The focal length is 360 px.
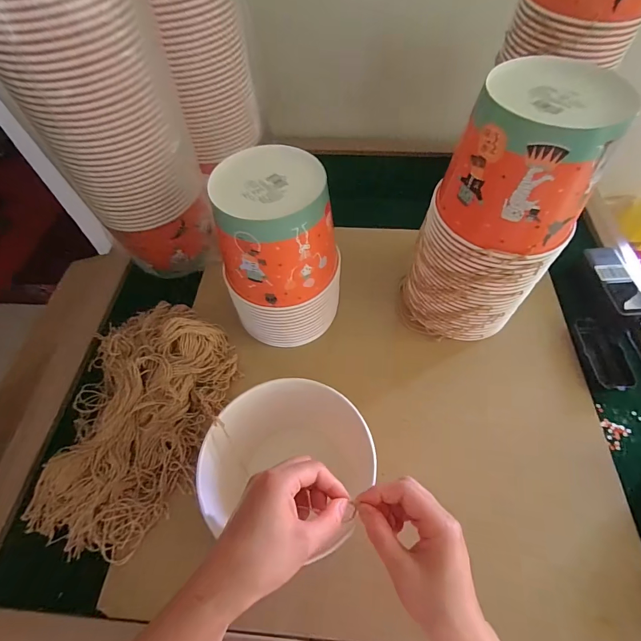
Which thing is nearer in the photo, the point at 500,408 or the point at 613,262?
the point at 500,408

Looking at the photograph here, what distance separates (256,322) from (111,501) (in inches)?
10.77

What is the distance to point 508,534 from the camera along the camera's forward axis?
40.6 centimetres

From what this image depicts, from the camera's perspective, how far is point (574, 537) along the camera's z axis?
0.402 metres

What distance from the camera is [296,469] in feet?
0.929

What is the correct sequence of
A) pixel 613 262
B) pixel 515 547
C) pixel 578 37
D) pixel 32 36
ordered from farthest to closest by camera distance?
pixel 613 262 → pixel 578 37 → pixel 515 547 → pixel 32 36

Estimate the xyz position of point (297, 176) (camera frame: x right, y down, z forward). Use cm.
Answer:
(-2.6, -16.3, 40.4)

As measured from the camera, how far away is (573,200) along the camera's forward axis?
348 mm

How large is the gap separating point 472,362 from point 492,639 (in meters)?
0.325

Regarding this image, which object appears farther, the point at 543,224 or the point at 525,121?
the point at 543,224

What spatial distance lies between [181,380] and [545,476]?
1.548 feet

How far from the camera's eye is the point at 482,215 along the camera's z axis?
37.6cm

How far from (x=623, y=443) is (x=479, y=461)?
201 mm

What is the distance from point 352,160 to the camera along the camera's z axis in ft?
2.040

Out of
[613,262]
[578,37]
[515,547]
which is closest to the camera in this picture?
[515,547]

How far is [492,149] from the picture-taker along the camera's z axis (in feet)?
1.096

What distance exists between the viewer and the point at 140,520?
0.420m

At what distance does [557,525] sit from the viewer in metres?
0.407

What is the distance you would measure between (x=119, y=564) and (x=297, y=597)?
0.203 m

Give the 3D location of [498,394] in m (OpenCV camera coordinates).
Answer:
(0.247, 0.103, 0.498)

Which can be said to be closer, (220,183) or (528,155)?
(528,155)

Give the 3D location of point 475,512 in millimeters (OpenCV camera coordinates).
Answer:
(182, 225, 421)

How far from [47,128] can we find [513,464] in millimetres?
661
